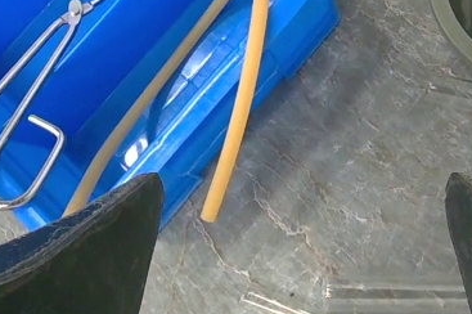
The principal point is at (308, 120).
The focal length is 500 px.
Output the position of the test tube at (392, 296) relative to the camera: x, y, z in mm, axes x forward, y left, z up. (285, -48, -100)
